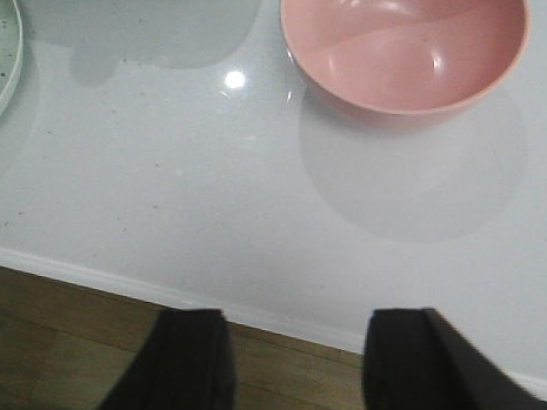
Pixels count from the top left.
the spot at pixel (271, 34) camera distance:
0.384 m
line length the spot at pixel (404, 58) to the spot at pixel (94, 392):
0.889 m
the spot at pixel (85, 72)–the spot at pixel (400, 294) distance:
0.240 m
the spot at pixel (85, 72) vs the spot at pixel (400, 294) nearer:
the spot at pixel (400, 294)
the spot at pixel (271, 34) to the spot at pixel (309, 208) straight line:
0.127 m
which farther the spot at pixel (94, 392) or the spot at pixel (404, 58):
the spot at pixel (94, 392)
